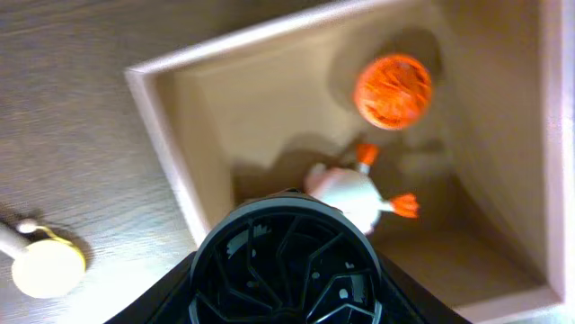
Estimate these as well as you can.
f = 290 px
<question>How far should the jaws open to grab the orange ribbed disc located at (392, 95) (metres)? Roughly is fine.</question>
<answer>That'd be about 0.05 metres.</answer>
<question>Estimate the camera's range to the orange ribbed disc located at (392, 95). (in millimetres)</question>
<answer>I'd say 203 millimetres.</answer>
